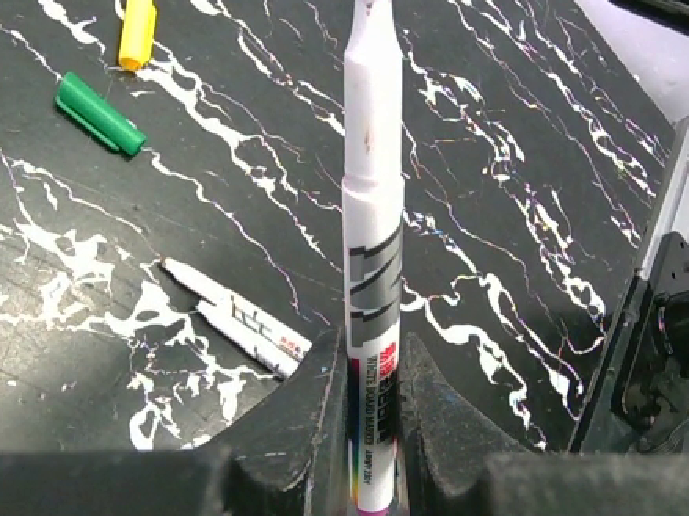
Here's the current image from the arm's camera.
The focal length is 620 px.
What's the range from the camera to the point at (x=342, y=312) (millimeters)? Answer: 318 millimeters.
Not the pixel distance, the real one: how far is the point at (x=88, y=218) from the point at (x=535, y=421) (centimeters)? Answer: 27.0 centimeters.
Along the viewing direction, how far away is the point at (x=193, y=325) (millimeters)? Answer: 275 millimeters.
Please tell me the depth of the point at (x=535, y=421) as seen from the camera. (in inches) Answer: 14.3 inches.
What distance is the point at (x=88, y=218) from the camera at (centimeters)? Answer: 26.7 centimeters.
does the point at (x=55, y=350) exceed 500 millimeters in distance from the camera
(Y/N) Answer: N.
